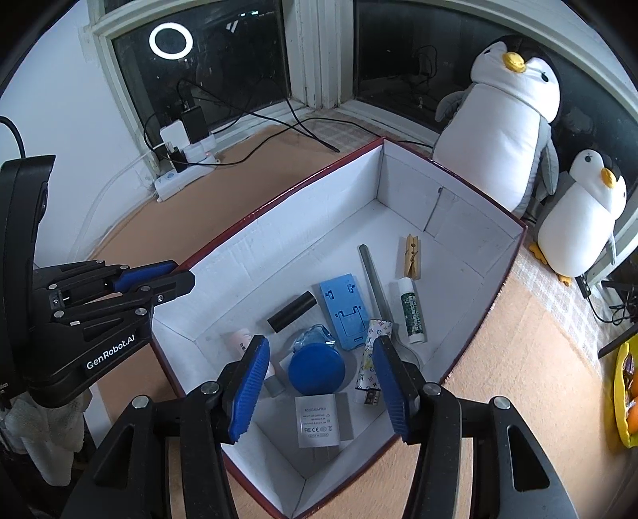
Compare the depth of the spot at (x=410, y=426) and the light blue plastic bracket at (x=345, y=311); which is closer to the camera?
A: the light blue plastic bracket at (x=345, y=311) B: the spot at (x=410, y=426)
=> B
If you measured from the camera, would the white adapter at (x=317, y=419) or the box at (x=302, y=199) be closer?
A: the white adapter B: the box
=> A
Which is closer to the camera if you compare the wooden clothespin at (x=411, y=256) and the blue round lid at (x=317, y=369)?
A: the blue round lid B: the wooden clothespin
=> A
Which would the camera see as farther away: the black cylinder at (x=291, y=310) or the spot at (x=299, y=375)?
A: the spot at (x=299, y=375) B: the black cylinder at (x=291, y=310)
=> B
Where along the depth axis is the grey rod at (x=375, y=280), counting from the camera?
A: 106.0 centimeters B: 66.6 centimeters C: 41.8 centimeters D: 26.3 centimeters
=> D
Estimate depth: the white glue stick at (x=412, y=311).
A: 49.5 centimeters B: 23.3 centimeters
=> B
